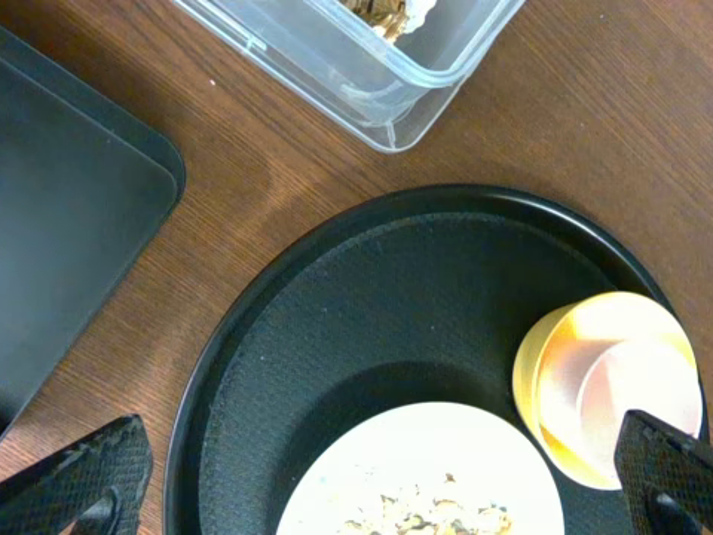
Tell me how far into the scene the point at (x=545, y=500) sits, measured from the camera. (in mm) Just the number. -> 305
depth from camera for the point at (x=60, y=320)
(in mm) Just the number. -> 271
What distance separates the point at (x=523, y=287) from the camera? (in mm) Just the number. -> 326
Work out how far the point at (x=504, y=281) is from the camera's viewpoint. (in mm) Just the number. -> 323
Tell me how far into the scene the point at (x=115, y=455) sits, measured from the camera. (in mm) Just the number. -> 86
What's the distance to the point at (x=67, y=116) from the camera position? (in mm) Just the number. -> 274
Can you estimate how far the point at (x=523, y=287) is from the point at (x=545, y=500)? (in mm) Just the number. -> 140
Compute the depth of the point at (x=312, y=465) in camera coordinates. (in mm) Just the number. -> 283
